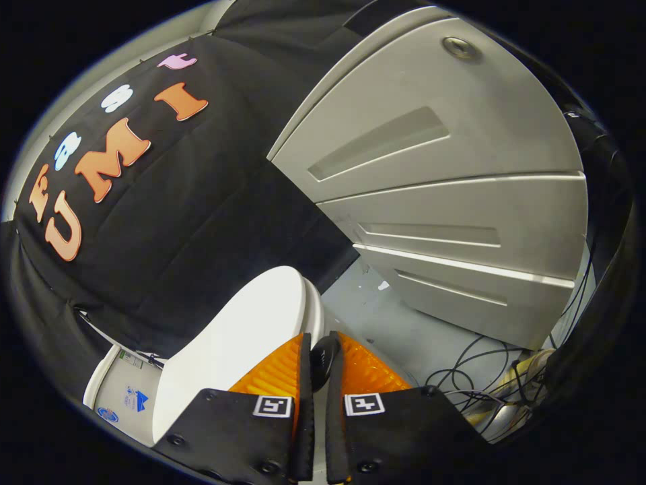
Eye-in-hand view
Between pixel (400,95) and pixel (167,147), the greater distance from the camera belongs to pixel (167,147).
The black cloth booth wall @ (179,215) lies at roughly 84.8 cm from the camera.
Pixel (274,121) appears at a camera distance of 89.4 cm.
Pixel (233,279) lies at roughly 107.5 cm from the camera.
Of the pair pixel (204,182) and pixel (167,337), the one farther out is pixel (167,337).
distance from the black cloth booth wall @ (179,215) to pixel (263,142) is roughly 54.7 cm
